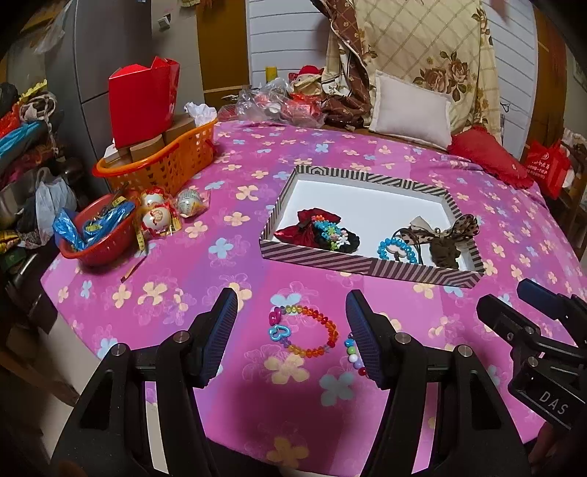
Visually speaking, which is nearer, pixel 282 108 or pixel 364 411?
pixel 364 411

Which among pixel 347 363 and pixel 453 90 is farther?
pixel 453 90

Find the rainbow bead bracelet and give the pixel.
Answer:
[306,334]

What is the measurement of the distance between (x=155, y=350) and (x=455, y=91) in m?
1.36

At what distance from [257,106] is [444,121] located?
86.3 centimetres

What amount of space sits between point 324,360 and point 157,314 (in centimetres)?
21.2

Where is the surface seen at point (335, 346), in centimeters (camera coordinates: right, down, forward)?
(4.8, 11.3, 22.0)

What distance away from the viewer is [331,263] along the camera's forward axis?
0.935ft

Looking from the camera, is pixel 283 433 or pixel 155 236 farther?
pixel 155 236

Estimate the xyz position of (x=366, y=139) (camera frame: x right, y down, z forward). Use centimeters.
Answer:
(25.7, -34.1, 68.1)

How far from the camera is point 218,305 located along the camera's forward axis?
0.324ft

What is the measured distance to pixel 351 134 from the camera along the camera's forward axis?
729 millimetres

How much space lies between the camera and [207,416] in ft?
0.53

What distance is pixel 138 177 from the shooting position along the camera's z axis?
13.85 inches

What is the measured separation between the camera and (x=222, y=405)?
0.17m

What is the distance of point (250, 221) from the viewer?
37.4cm

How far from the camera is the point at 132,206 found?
0.976ft

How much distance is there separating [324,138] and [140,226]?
1.956ft
